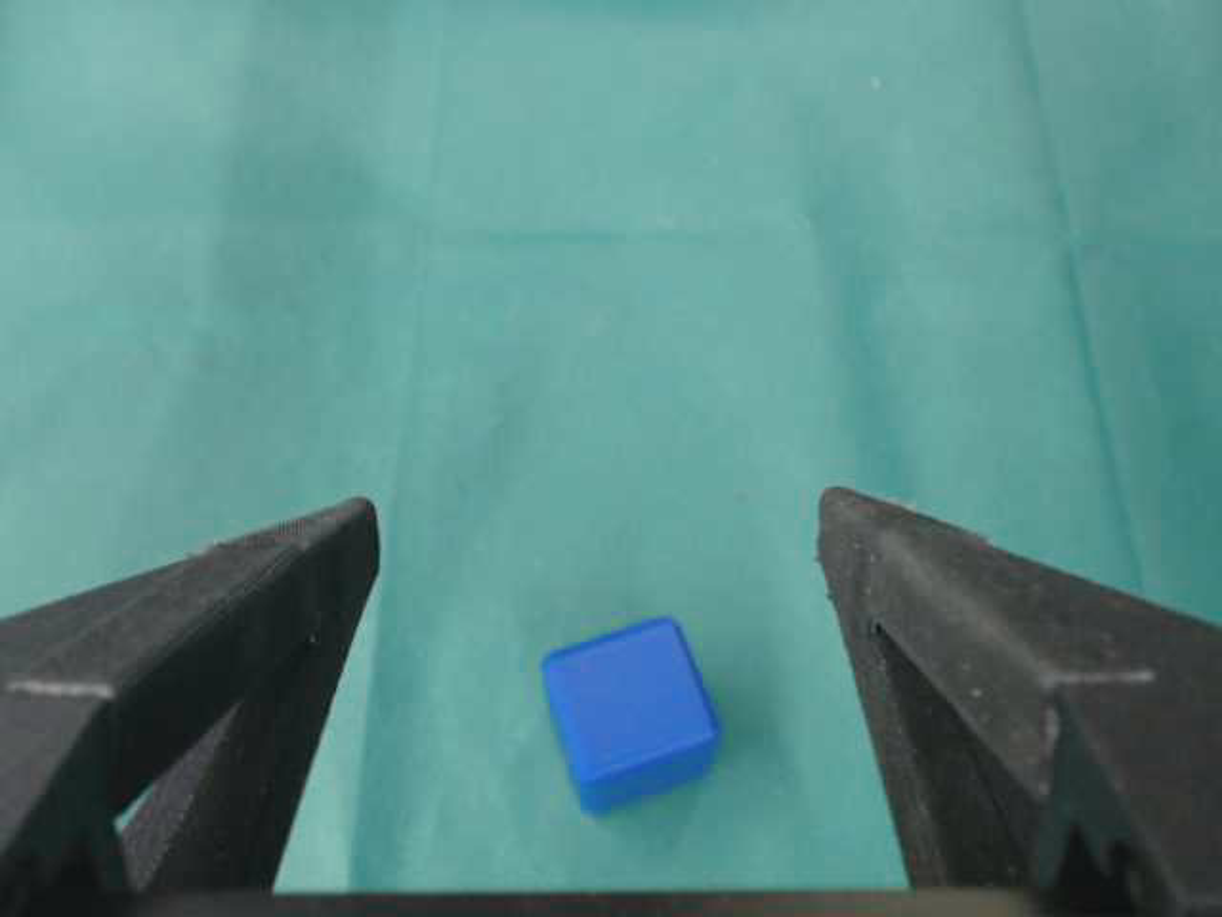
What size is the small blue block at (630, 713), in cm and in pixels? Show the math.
Actual size ≈ 4.2 cm
Edge pixels: (560, 737), (703, 690)
Apparent size = √((703 - 560)² + (737 - 690)²) = 151 px
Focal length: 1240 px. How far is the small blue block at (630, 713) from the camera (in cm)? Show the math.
Distance = focal length × actual size / apparent size = 1240 × 4.2 / 151 = 34.5 cm
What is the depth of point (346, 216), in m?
0.476
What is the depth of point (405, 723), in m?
0.384
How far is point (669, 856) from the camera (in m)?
0.375
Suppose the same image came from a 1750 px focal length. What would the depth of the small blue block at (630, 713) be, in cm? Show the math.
Distance = focal length × actual size / apparent size = 1750 × 4.2 / 151 = 48.7 cm
